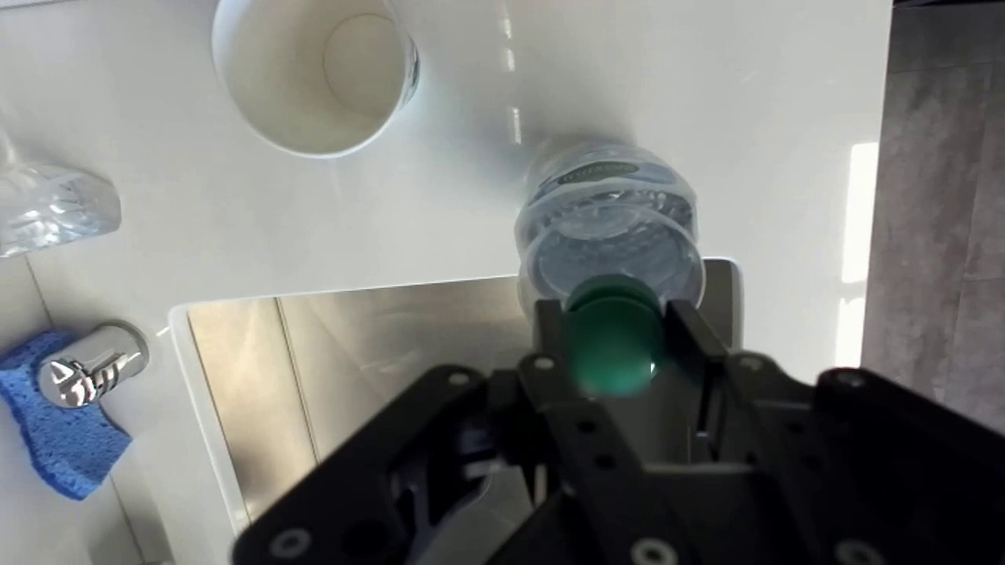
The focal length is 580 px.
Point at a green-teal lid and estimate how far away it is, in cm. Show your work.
Position in the image: (615, 337)
Edge pixels: (610, 274), (618, 396)
Size in the image = sqrt((618 - 610)**2 + (396 - 274)**2) = 122 px
Actual size ~ 3.6 cm
Distance = focal length * actual size / size in the image = 580 * 3.6 / 122 = 17.1 cm
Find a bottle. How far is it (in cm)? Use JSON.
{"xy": [611, 235], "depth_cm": 19.9}
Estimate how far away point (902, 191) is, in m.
1.209
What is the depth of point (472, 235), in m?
0.397
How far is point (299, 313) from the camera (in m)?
0.609
